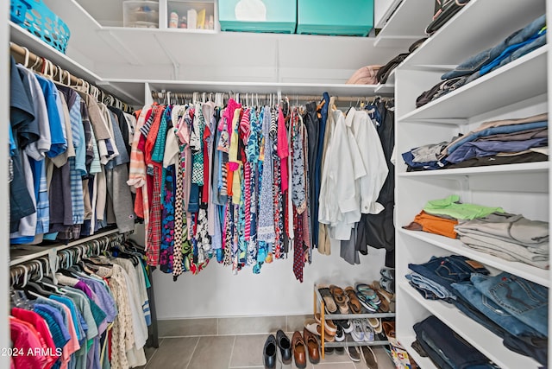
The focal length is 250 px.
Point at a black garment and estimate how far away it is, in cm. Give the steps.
Location: (386, 198)
Endpoints: (386, 265), (388, 103)
Span in the image = √((388 - 386)² + (265 - 103)²) = 162 px
True span ≈ 82.9 cm
Depth = focal length × true span / span in the image = 250 × 82.9 / 162 = 127.9 cm
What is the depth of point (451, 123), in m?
1.168
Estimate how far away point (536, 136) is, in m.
0.747
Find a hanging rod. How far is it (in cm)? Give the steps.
Location: (260, 96)
Endpoints: (151, 92), (391, 98)
Span in the image = √((391 - 151)² + (98 - 92)²) = 240 px
True span ≈ 129.2 cm
Depth = focal length × true span / span in the image = 250 × 129.2 / 240 = 134.6 cm
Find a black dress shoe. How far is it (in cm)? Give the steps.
Location: (284, 346)
Endpoints: (279, 329), (288, 363)
Span in the image = √((288 - 279)² + (363 - 329)²) = 35 px
True span ≈ 19.5 cm
Depth = focal length × true span / span in the image = 250 × 19.5 / 35 = 139.3 cm
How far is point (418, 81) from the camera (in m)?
1.166
